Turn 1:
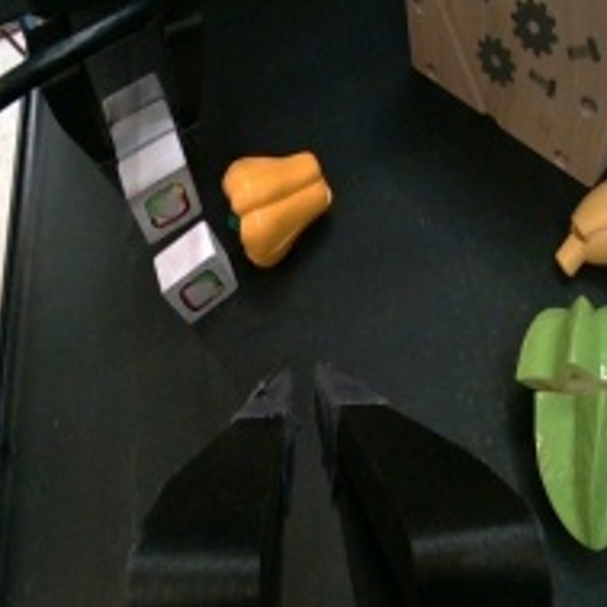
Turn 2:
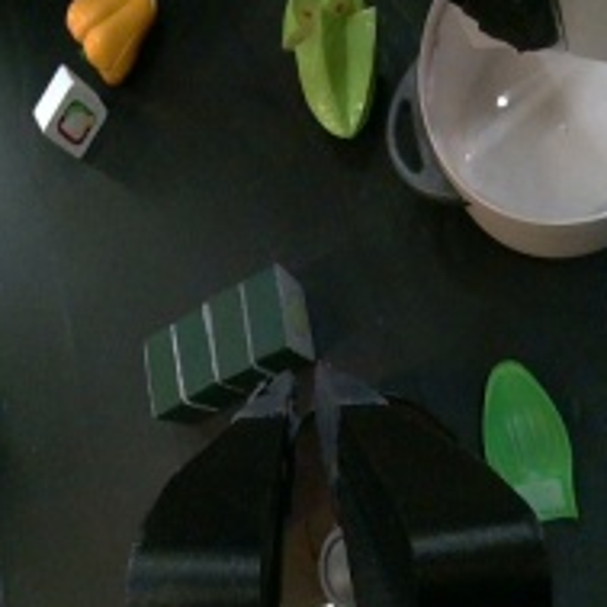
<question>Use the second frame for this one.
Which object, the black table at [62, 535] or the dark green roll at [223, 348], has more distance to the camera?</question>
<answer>the black table</answer>
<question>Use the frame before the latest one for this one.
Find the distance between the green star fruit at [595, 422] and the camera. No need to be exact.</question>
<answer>~0.20 m</answer>
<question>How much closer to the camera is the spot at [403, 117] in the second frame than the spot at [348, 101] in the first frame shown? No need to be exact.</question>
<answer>0.09 m</answer>
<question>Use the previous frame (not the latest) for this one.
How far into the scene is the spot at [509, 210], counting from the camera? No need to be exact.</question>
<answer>~0.28 m</answer>
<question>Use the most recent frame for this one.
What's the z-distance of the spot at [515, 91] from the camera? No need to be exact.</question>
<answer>~0.25 m</answer>
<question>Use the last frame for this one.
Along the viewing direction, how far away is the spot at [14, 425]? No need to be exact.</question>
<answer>~0.36 m</answer>
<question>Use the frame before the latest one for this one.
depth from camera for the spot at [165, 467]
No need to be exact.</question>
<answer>~0.28 m</answer>
